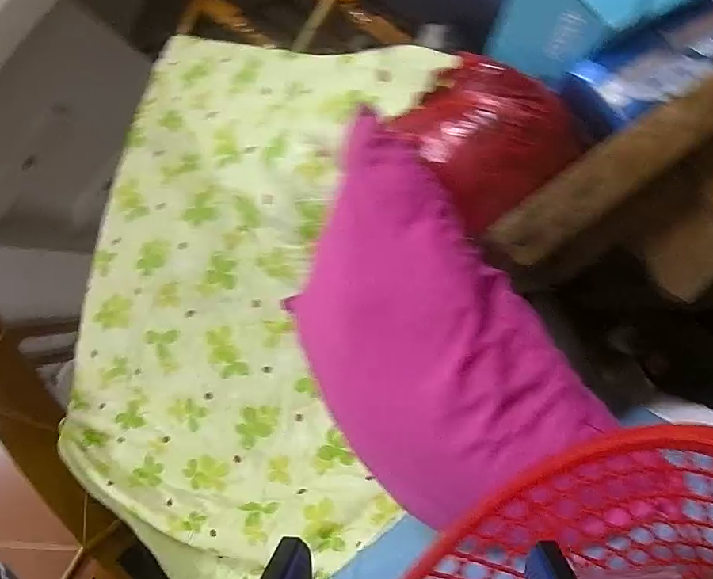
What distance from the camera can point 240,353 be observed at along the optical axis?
1194mm

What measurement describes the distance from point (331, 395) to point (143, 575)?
107.0 centimetres

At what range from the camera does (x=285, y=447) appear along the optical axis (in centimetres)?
112.0

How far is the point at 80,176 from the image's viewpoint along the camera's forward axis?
301.7cm

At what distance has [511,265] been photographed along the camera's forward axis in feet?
1.128

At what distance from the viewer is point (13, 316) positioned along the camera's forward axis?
300.9 cm

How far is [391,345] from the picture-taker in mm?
362

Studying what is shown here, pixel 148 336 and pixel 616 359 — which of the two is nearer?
pixel 616 359

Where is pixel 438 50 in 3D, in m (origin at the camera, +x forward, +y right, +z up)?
(0.618, 0.100, 0.342)

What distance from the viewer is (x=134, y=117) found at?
310.5cm

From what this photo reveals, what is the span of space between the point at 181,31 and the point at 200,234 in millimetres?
748

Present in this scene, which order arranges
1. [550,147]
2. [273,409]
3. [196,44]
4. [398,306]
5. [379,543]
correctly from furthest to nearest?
[196,44]
[273,409]
[379,543]
[550,147]
[398,306]

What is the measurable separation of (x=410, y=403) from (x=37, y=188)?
3280 millimetres

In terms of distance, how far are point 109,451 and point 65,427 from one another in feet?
0.721

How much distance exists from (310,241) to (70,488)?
106.2 centimetres

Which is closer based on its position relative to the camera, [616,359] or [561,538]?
[561,538]

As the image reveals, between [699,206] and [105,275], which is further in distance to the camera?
[105,275]

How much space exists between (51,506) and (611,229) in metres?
1.430

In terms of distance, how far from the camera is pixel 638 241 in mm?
368

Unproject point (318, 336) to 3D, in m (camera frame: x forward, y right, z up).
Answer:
(0.508, -0.040, -0.048)

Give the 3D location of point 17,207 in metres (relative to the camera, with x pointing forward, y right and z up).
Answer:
(2.617, -2.204, 0.702)

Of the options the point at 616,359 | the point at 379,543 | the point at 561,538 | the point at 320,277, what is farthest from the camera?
the point at 616,359

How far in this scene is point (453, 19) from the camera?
23.51 inches
